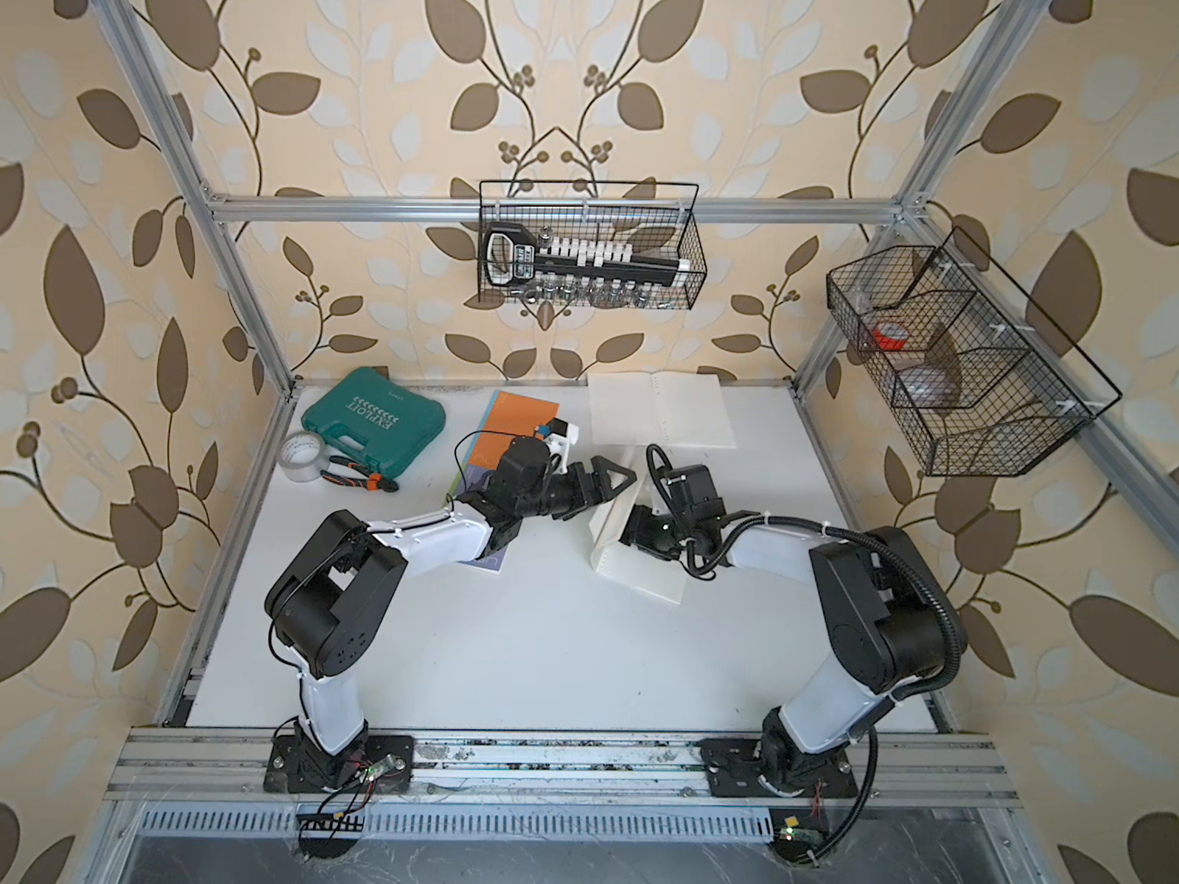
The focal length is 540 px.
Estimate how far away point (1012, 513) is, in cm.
74.6
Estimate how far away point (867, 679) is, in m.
0.482
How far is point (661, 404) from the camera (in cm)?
120.0
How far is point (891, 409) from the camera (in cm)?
77.1
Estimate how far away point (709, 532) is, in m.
0.707
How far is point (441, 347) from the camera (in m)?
1.192
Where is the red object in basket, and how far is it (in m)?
(888, 335), 0.825 m
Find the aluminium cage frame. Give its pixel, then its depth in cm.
(1135, 464), 57.4 cm
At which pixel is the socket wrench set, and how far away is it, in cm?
(542, 269), 87.3 cm
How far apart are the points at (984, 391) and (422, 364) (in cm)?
98.9
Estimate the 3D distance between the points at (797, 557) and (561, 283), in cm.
55.0
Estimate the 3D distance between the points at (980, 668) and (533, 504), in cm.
70.7
